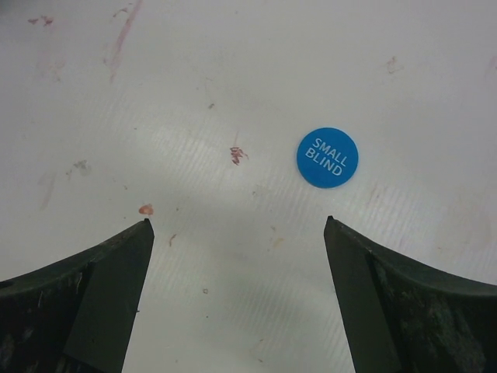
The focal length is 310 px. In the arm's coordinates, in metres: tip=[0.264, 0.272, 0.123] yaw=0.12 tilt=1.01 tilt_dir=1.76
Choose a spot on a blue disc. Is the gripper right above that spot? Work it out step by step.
Blue disc: pixel (327, 153)
Going straight down, the gripper lands at: (257, 229)
Offset right in the picture: about 0.059 m
Offset up in the picture: about 0.061 m
Picture right, in the arm's axes = (cos(yaw), sin(yaw)) = (cos(0.12), sin(0.12)) = (0.993, 0.120)
Picture up, in the arm's axes = (-sin(yaw), cos(yaw)) = (-0.120, 0.993)
Move = offset right * picture right + offset up * picture up = 0.059 * (0.993, 0.120) + 0.061 * (-0.120, 0.993) = (0.051, 0.068) m
New position = tip + move = (0.264, 0.272) + (0.051, 0.068) = (0.315, 0.340) m
Length of the move = sqrt(0.051^2 + 0.068^2) = 0.085 m
Lined up (within 0.02 m)? 0.085 >= 0.02, so no
